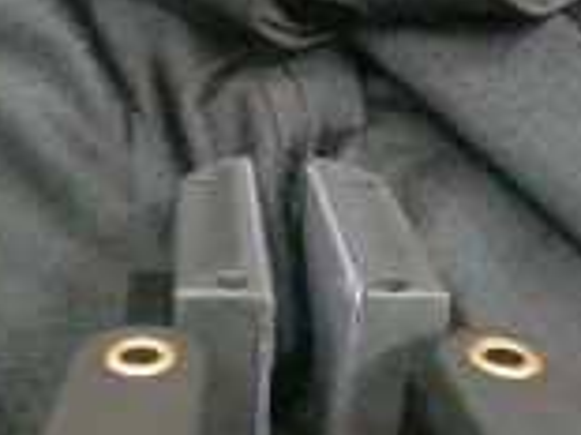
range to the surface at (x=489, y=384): 7 centimeters
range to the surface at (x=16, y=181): 10 centimeters
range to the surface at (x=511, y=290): 11 centimeters
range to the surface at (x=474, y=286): 10 centimeters
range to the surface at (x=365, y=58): 12 centimeters
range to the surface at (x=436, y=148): 13 centimeters
